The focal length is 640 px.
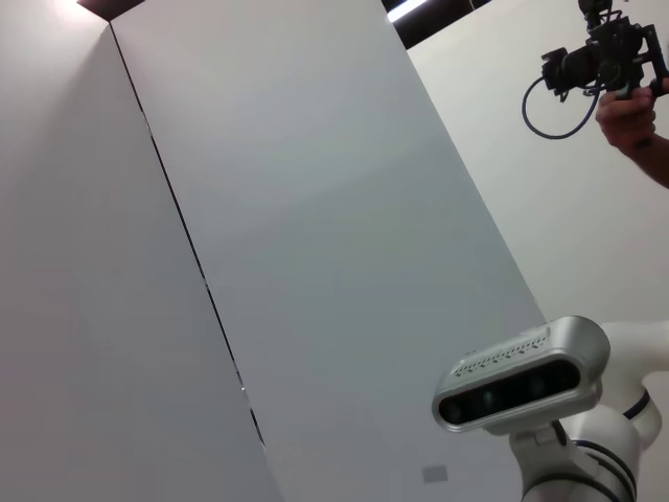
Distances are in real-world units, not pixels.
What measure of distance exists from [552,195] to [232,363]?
5.702 ft

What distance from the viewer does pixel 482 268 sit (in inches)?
32.28

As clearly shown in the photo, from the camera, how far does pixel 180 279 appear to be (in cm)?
90.7

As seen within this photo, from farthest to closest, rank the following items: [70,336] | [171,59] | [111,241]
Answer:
[171,59], [111,241], [70,336]

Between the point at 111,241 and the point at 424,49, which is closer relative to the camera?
the point at 111,241

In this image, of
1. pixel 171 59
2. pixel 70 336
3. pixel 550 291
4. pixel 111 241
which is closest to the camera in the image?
pixel 70 336

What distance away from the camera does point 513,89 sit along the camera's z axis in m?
2.451

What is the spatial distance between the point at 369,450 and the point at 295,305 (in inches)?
8.59

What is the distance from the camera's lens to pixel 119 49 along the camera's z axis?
105.8cm

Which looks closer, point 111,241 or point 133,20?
point 111,241

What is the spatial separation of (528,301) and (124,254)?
0.514 meters

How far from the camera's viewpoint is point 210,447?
79.5 cm

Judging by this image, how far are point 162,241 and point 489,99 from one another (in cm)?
188.2

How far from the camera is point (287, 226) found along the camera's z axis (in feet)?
3.011

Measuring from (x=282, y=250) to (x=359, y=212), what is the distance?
12.5 cm

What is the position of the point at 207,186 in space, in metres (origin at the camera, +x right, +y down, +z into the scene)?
(-0.183, -0.102, 0.972)

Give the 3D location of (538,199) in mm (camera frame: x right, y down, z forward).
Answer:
(774, -200, 2347)

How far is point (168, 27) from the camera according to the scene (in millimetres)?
1027

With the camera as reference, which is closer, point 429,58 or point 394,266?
point 394,266

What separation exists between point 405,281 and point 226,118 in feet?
1.232

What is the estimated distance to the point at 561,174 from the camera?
2.329 m

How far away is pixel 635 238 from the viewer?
220.6 cm

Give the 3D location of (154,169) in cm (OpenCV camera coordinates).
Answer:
(-26.6, -12.9, 98.1)
